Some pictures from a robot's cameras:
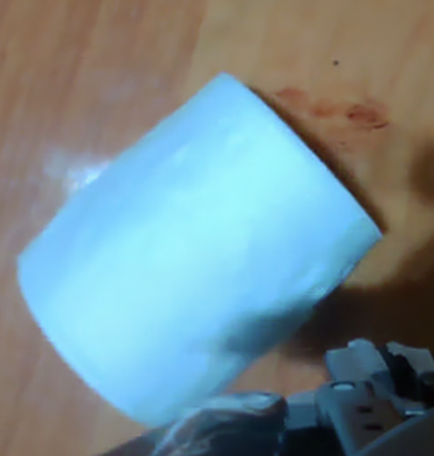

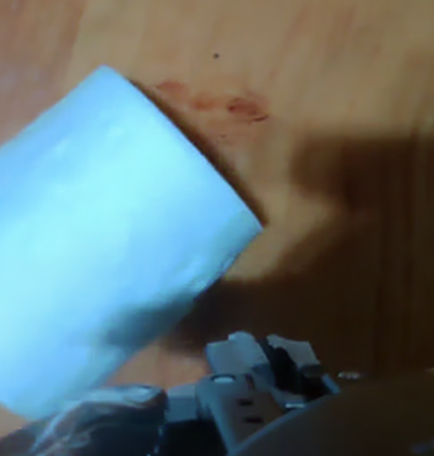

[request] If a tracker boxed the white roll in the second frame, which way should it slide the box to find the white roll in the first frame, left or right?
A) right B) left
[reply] A
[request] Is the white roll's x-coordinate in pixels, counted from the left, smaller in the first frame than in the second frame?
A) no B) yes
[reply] A
